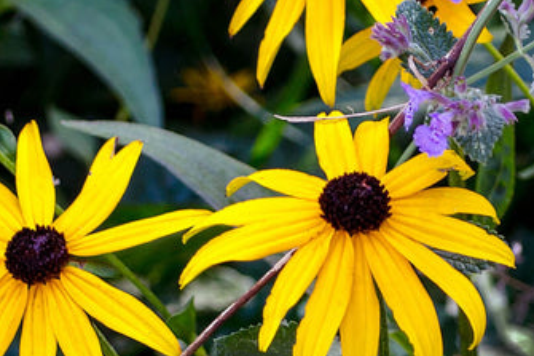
the flower disc floret @ (354, 203) width, estimated (m) ... 0.014
closer to viewer the green leaf @ (179, 158) vs the yellow flower @ (359, 249) ... yellow flower
